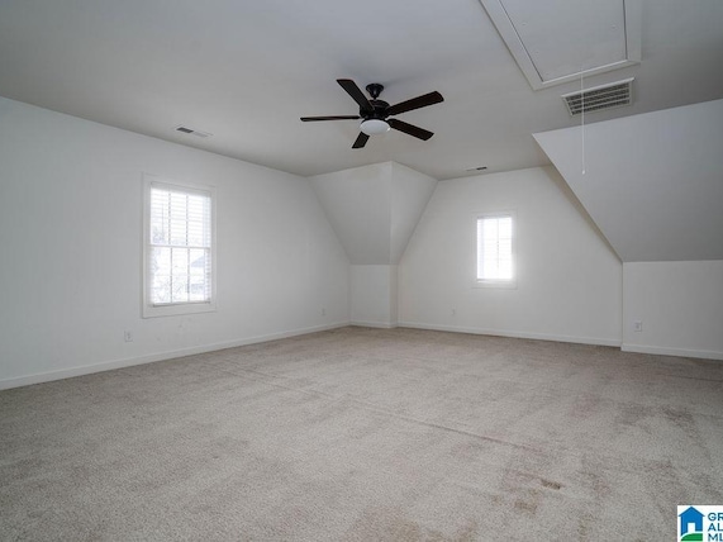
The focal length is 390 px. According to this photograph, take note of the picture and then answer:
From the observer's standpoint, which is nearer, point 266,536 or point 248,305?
point 266,536

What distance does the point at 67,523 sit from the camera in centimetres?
178

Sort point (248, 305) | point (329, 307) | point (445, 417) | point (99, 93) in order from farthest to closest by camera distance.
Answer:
point (329, 307) > point (248, 305) > point (99, 93) > point (445, 417)

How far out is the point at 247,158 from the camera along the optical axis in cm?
585

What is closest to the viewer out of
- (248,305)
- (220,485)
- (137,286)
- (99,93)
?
(220,485)

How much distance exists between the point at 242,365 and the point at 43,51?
11.2 ft

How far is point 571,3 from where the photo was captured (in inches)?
95.1

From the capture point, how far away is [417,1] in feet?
7.98

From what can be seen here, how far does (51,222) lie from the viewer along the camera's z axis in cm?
408

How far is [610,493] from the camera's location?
1951 millimetres

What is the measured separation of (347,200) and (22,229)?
441 cm

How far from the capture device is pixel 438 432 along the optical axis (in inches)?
107

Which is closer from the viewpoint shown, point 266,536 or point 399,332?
point 266,536

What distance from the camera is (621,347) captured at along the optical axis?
5.41 m

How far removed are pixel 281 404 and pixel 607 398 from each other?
2.85 m

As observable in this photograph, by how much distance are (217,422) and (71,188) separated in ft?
10.3

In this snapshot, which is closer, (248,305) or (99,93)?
(99,93)

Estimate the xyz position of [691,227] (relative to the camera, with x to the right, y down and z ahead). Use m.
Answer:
(4.04, -0.53, 4.68)

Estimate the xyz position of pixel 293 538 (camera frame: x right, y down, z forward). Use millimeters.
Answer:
(-289, 1137, 1651)

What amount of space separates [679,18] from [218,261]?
539cm

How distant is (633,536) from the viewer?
5.36 ft

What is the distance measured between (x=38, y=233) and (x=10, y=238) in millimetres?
220

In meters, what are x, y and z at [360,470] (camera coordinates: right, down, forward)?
(-0.01, 1.14, 2.21)
